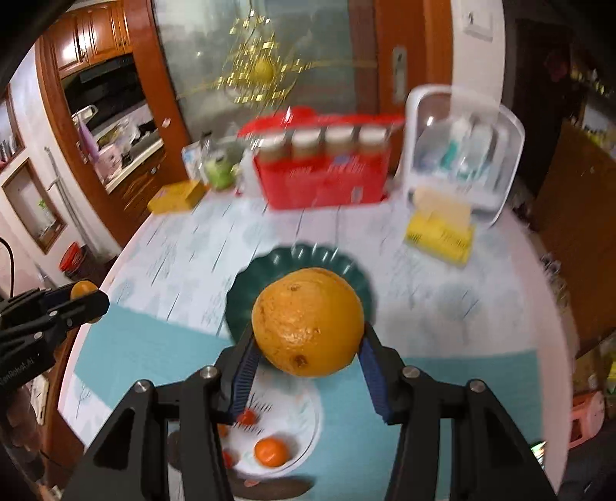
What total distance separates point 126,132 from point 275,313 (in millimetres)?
1850

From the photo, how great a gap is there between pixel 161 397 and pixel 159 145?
1874 mm

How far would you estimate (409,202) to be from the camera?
476 mm

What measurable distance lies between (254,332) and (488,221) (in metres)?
0.566

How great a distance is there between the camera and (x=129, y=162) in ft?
3.639

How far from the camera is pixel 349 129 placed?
1.297 ft

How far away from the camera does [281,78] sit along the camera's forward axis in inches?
18.35

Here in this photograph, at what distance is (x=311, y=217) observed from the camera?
20.68 inches

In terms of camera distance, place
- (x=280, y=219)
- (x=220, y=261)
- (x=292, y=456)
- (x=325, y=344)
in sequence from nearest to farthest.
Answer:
(x=325, y=344) → (x=292, y=456) → (x=220, y=261) → (x=280, y=219)

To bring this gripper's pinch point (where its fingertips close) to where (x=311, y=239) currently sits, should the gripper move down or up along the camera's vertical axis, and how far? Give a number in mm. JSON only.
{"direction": "up", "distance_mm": 88}

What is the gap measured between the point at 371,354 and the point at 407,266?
360mm

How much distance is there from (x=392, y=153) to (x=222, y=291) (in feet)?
1.777

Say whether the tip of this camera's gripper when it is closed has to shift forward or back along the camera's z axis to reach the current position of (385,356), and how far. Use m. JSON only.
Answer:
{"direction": "back", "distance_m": 0.042}

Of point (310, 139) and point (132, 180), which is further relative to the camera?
point (132, 180)

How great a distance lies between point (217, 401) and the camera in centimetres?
6.6

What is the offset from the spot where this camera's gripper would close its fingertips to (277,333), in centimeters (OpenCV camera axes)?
(-1.5, -0.7, -3.2)

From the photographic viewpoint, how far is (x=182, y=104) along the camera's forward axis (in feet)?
1.728

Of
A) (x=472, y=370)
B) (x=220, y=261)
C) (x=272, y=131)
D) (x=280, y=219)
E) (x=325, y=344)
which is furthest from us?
(x=280, y=219)

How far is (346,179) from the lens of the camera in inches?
18.39

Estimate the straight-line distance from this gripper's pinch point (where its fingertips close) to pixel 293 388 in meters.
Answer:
0.220

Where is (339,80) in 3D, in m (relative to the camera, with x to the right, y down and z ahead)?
(0.080, -0.479, 0.470)

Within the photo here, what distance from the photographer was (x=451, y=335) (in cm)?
31.5

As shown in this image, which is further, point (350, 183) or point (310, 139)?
point (350, 183)

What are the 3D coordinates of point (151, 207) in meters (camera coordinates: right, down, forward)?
(-0.509, -0.185, 0.622)

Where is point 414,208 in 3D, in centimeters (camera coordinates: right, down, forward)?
(23.7, -12.7, 48.1)

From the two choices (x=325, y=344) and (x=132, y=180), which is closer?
(x=325, y=344)

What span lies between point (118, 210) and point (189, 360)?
1.301 metres
